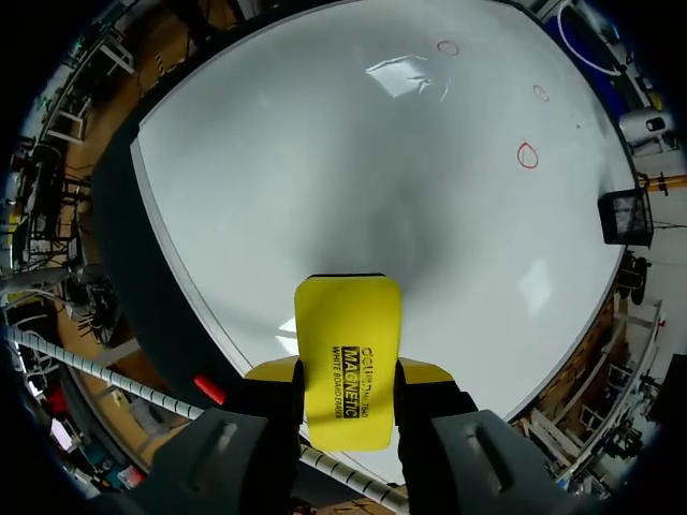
How far does the surface at (274, 196) lie from the point of view of this shot? -> around 164 mm
If I drew a straight line from the surface at (430, 283) to the surface at (194, 263), how long would it be? -> around 201 mm
So which is further, the surface at (194, 263) or the surface at (317, 321)? -> the surface at (194, 263)
Depth of the surface at (284, 343) from the viewer? -> around 171 mm
Please report the distance between the lens and the surface at (430, 283). -> around 171 mm
Kindly provide the distance between the surface at (481, 292) and the surface at (284, 343). -> around 172 mm
Find the real distance, not the image one, between the surface at (274, 196) and the surface at (317, 321). -> around 115 mm
the surface at (481, 292) further than 92 mm from cam -> yes
